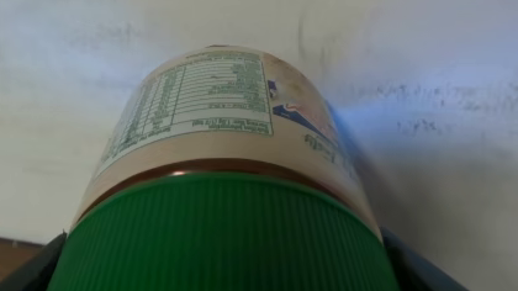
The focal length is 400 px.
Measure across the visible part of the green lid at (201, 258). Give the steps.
True span ≈ 5.6 cm
Opposite edges: (61, 258), (386, 258)
Apparent span = 386 - 61 = 325 px
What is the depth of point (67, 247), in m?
0.071
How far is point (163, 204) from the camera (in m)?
0.063
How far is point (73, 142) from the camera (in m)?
0.200
